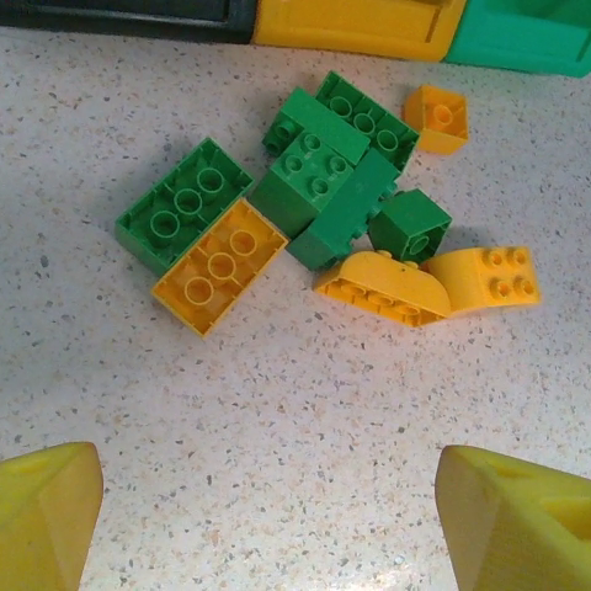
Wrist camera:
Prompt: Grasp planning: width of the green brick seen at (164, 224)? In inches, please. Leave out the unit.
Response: 1.2

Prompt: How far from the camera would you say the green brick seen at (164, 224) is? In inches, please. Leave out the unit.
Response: 8.9

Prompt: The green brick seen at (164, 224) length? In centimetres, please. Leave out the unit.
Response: 6.7

